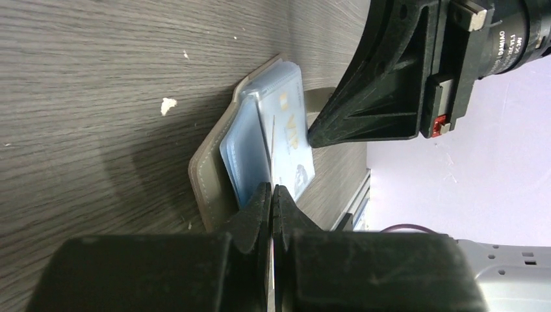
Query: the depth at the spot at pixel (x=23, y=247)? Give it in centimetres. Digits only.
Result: 8.5
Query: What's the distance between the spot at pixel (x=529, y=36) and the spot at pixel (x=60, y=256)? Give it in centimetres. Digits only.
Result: 22.5
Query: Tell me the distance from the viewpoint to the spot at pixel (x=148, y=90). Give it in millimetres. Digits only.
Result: 119
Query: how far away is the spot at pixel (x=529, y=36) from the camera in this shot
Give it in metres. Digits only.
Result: 0.157
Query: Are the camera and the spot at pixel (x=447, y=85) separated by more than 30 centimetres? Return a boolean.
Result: False
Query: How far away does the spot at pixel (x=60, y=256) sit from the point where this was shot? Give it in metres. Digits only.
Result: 0.033
